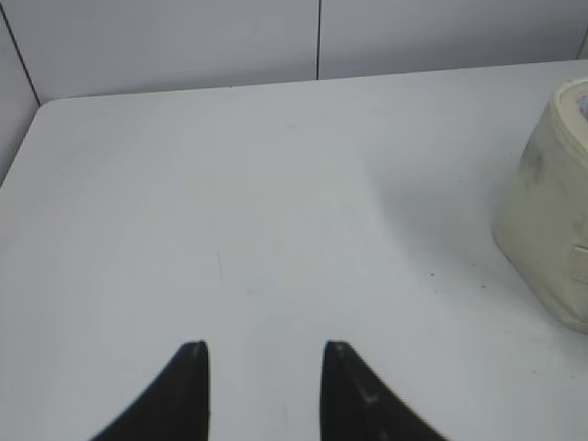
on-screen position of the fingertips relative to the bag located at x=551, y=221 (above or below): below
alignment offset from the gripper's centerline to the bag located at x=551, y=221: 21 cm right and 5 cm down
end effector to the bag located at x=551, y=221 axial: 26 cm
